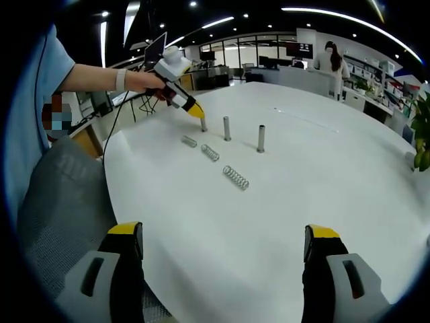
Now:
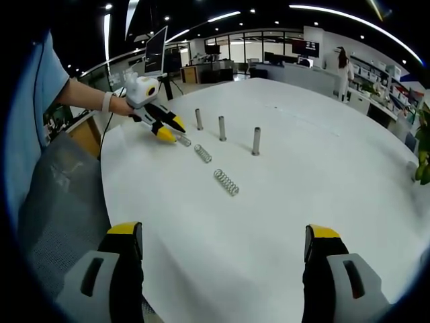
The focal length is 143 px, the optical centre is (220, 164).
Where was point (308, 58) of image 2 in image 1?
[302, 60]
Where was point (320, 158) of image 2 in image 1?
[322, 152]
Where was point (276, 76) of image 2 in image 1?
[272, 79]
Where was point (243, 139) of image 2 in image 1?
[247, 138]
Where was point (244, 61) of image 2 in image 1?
[239, 66]
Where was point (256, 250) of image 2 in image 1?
[272, 240]
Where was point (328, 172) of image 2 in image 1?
[331, 165]
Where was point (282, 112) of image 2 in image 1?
[282, 112]
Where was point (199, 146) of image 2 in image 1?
[205, 146]
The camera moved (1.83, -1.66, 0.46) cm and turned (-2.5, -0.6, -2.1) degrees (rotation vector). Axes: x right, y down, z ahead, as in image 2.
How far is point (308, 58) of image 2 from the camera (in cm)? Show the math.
Match in image 1: (302, 60)
Lens distortion: too large to triangulate
Depth ≈ 195.6 cm
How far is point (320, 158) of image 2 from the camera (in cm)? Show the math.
Match in image 1: (322, 152)
Lens distortion: too large to triangulate
Depth ≈ 26.0 cm
